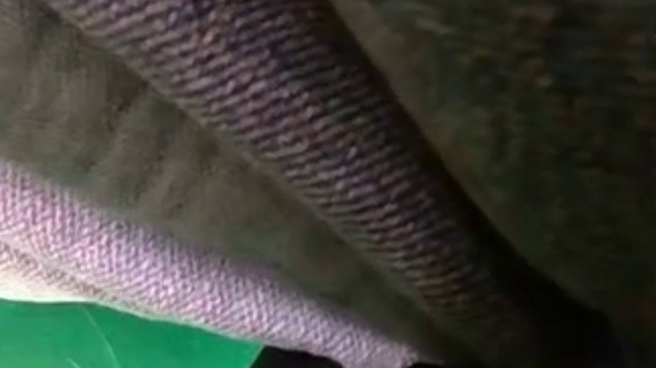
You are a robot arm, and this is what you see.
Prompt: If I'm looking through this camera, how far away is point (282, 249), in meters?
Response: 0.076 m.

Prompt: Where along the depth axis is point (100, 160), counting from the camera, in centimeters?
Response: Roughly 7.2 cm from the viewpoint.

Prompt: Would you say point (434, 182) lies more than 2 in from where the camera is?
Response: yes

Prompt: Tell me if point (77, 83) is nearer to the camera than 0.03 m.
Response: no

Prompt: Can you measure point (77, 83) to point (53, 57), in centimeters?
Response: The distance is about 0.4 cm.

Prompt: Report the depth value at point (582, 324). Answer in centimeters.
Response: It's about 7.3 cm away.

